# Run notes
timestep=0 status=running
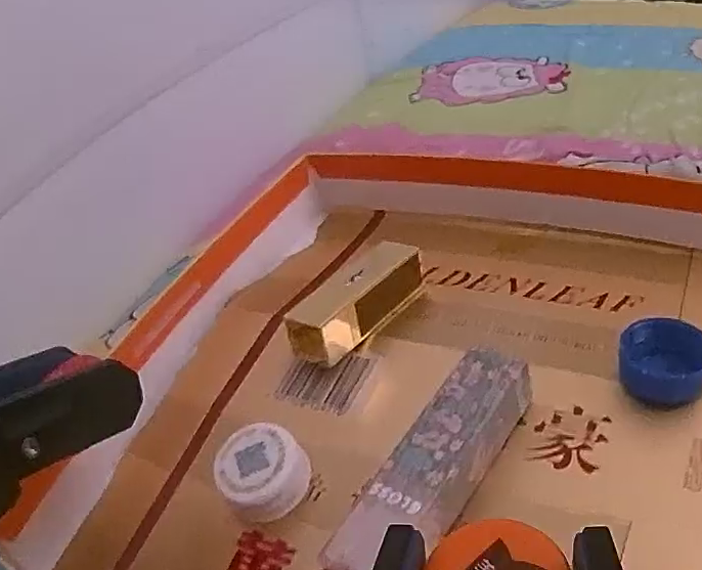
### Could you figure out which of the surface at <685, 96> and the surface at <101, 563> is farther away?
surface at <685, 96>

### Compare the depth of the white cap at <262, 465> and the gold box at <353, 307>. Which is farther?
gold box

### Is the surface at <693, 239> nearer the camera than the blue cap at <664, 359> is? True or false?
false

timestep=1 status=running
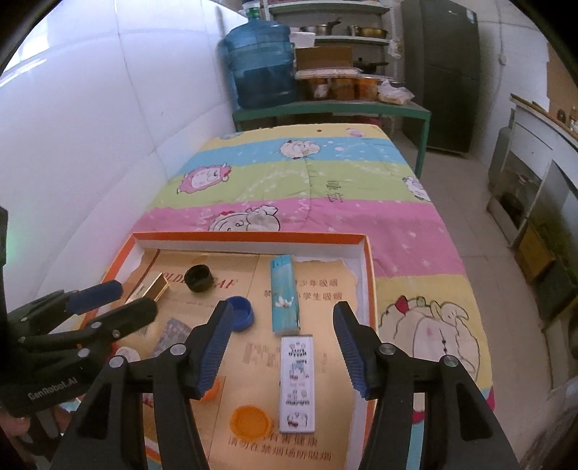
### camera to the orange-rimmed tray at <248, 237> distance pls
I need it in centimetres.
22.9

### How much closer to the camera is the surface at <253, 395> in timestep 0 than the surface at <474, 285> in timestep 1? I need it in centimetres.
45.8

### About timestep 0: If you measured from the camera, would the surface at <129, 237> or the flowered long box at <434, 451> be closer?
flowered long box at <434, 451>

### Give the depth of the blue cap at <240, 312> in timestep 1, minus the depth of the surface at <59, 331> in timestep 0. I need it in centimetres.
-11.2

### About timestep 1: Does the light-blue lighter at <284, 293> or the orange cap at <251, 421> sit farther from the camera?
light-blue lighter

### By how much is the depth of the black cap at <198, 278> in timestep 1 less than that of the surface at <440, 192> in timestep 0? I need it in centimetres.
6.0

